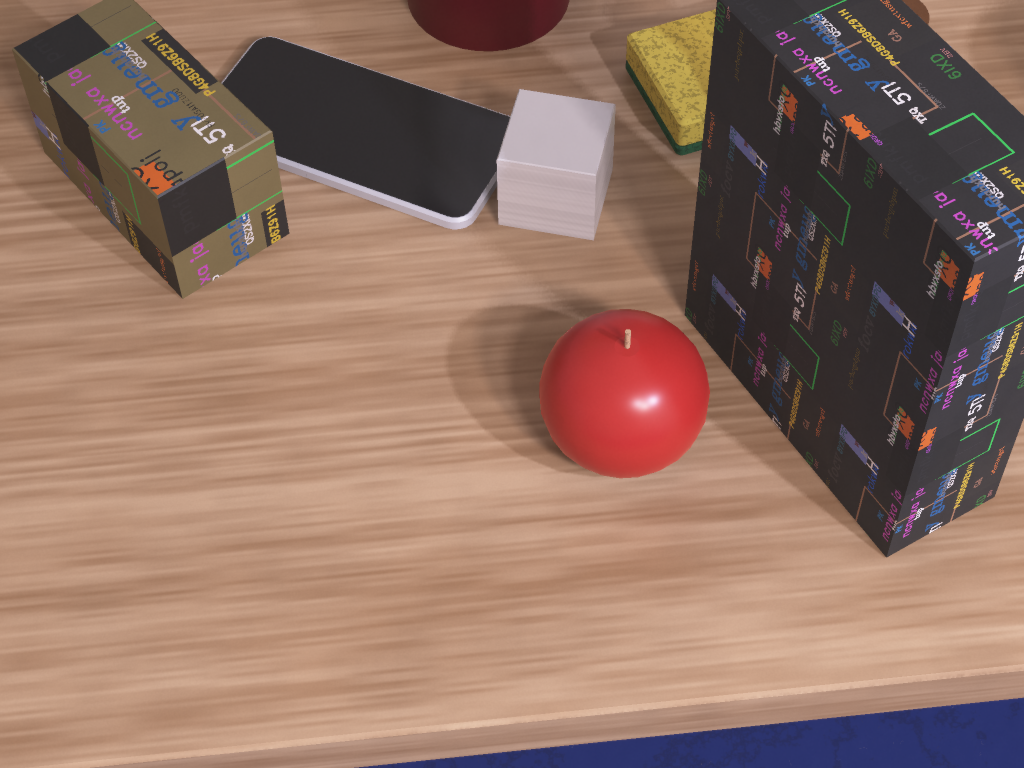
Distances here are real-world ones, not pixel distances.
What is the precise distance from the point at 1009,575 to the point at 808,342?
0.134m

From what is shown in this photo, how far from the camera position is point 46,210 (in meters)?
0.915

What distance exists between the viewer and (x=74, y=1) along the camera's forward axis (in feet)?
3.289

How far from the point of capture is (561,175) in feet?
2.842

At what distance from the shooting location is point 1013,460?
2.697ft

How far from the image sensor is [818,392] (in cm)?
78.1

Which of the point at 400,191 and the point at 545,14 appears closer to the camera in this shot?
the point at 400,191

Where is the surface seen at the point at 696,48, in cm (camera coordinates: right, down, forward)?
(9.4, -17.0, 94.1)

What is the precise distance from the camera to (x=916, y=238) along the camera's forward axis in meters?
0.659

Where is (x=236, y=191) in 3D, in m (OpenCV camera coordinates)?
(-0.127, -0.089, 0.855)

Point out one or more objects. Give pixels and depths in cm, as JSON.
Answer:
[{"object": "box", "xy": [154, 142], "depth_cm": 84.1}]

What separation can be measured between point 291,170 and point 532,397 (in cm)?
18.2

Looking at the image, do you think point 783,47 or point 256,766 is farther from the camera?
point 256,766

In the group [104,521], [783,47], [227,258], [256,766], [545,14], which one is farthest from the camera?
[545,14]

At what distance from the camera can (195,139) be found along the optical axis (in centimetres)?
84.2

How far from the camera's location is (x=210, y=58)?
976 millimetres

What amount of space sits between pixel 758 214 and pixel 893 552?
0.518 ft

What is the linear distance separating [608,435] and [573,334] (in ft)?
0.159
